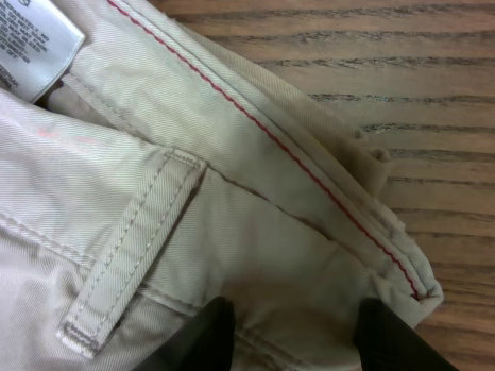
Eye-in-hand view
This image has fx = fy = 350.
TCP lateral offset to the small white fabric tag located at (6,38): left by 96 mm
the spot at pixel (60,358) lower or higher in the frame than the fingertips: lower
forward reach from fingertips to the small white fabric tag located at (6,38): 51 mm
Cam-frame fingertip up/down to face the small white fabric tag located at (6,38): up
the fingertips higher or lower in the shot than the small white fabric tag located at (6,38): lower
